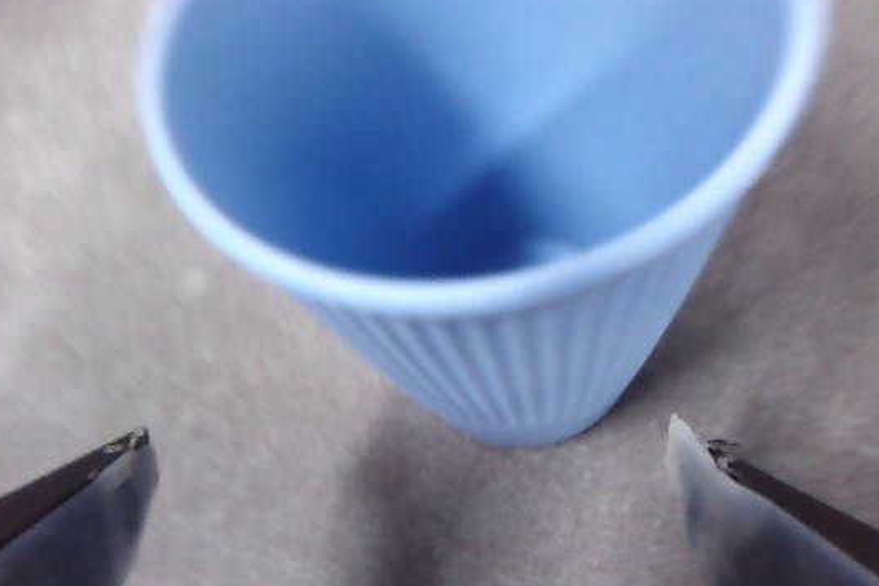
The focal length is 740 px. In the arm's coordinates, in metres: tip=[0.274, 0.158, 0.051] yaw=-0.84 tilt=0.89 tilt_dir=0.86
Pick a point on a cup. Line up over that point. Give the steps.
Cup: at (484, 131)
Going straight down, the gripper lands at: (418, 451)
Error right in the image ≈ 0.016 m
Error up in the image ≈ 0.064 m
Image right, in the arm's axes = (cos(yaw), sin(yaw)) = (cos(-0.84), sin(-0.84)) = (0.667, -0.745)
Image up, in the arm's axes = (-sin(yaw), cos(yaw)) = (0.745, 0.667)
Move = error right × image right + error up × image up = 0.016 × (0.667, -0.745) + 0.064 × (0.745, 0.667) = (0.058, 0.031) m
Target = tip + move = (0.274, 0.158) + (0.058, 0.031) = (0.332, 0.189) m
Length of the move = √(0.058² + 0.031²) = 0.066 m
Lined up to begin with (within 0.02 m)? 0.066 ≥ 0.02, so no
